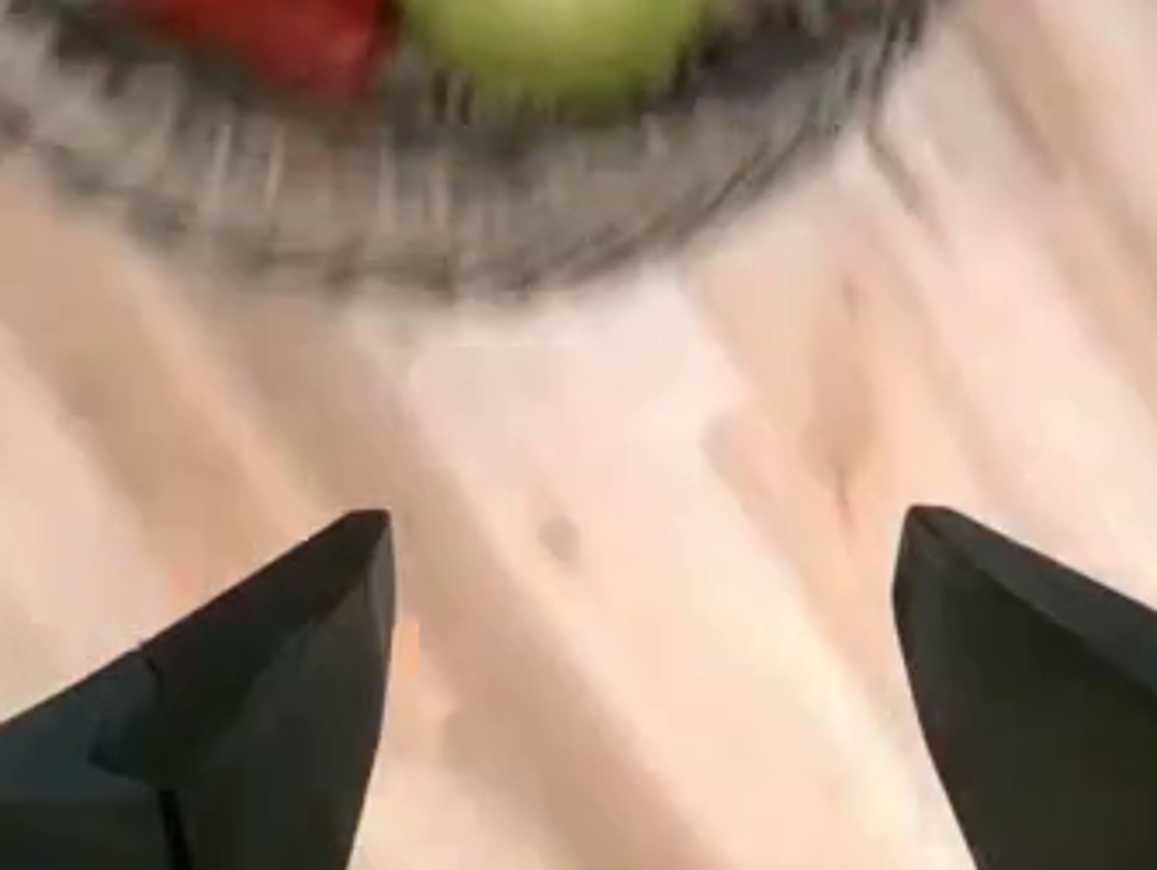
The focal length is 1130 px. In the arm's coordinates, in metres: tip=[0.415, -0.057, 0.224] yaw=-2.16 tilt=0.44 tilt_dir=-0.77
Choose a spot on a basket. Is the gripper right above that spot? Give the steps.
Basket: at (431, 168)
Spot straight below the gripper: (502, 480)
Error right in the image: about -0.024 m
Error up in the image: about 0.095 m
Image right, in the arm's axes = (cos(yaw), sin(yaw)) = (cos(-2.16), sin(-2.16)) = (-0.556, -0.831)
Image up, in the arm's axes = (-sin(yaw), cos(yaw)) = (0.831, -0.556)
Move = error right * image right + error up * image up = -0.024 * (-0.556, -0.831) + 0.095 * (0.831, -0.556) = (0.092, -0.033) m
New position = tip + move = (0.415, -0.057) + (0.092, -0.033) = (0.507, -0.090) m
Length of the move = sqrt(0.092^2 + (-0.033)^2) = 0.098 m
Lined up (within 0.02 m)? 0.098 >= 0.02, so no
